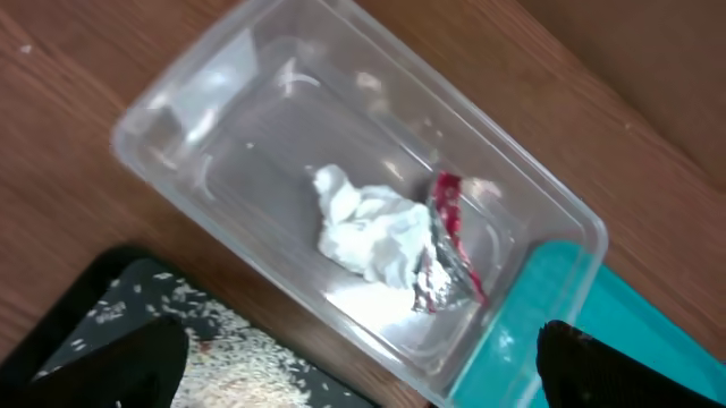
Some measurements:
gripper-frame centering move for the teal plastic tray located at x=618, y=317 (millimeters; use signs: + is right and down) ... 275, 210
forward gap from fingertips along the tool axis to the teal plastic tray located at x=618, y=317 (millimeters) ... 230
